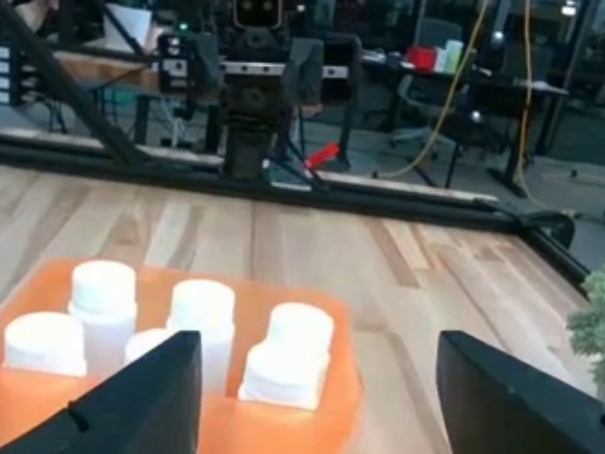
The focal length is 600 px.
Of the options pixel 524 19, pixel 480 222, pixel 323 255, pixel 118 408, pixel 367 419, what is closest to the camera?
pixel 118 408

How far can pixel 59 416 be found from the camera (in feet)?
0.239

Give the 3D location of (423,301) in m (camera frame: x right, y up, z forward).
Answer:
(0.114, -0.071, 0.571)

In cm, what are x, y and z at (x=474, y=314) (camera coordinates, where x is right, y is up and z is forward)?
(16.0, -8.2, 56.4)

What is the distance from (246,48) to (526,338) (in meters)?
0.365

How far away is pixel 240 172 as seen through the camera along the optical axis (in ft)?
2.506

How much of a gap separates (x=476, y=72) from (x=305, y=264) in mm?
3555

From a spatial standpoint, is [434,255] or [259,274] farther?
[434,255]

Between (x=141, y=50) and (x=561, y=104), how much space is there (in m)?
3.181

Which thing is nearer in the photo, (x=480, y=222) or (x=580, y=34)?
(x=480, y=222)

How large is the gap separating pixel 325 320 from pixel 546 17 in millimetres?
4141

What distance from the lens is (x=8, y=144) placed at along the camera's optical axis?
75.9 centimetres

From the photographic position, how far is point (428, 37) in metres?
3.797

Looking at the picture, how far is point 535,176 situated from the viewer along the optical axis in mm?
4310

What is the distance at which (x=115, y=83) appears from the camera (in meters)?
1.710

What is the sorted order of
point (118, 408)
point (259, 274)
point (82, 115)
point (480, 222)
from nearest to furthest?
point (118, 408)
point (259, 274)
point (82, 115)
point (480, 222)

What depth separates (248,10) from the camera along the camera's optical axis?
0.549 meters

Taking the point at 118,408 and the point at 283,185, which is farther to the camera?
the point at 283,185

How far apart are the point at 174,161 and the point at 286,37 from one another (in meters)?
0.301

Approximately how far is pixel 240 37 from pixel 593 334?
0.384 m

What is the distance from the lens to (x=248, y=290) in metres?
0.373

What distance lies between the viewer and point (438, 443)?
0.375 m

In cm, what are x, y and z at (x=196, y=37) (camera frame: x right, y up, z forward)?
(-9.7, 17.1, 55.0)
